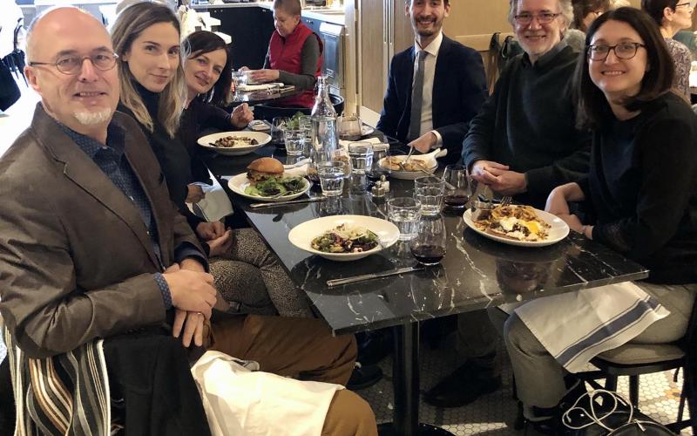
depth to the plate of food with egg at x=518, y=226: 2.10 meters
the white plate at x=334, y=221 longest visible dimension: 0.26 meters
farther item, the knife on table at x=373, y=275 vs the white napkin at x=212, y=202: the white napkin
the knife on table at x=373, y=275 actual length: 0.21 meters
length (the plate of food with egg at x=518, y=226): 0.24 meters
